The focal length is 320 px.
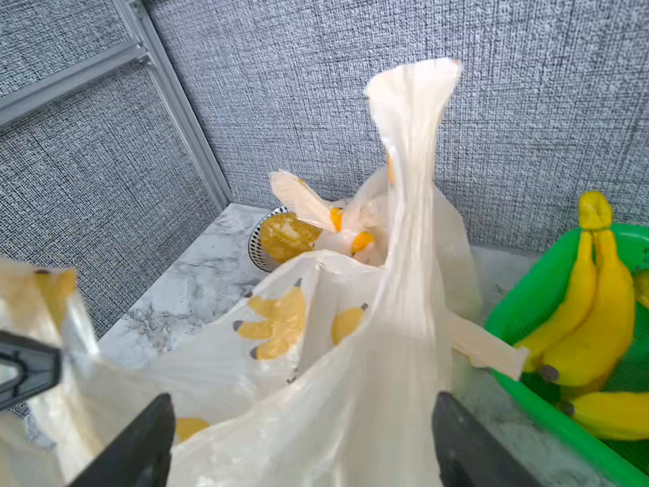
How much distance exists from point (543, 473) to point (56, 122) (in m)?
0.860

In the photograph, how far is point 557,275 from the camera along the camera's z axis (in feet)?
1.357

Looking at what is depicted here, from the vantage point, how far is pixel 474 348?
0.280m

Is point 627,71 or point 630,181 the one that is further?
point 630,181

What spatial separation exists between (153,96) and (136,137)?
97 millimetres

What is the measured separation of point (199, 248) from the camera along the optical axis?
29.88 inches

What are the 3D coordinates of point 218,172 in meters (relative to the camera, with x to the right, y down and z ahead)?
(-0.298, -0.184, 0.863)

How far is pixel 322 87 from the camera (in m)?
0.568

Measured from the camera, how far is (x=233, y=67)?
24.87 inches

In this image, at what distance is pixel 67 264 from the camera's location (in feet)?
2.009

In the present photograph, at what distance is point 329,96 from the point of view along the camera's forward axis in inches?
22.55

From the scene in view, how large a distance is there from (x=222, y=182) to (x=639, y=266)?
0.838 m

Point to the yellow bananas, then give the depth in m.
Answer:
(591, 320), 0.377 m

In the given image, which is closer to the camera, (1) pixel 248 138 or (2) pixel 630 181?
(2) pixel 630 181

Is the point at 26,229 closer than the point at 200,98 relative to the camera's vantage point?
Yes

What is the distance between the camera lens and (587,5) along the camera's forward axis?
1.154 ft

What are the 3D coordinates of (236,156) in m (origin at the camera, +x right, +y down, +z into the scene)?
(-0.231, -0.210, 0.808)

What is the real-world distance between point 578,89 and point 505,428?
0.383 metres
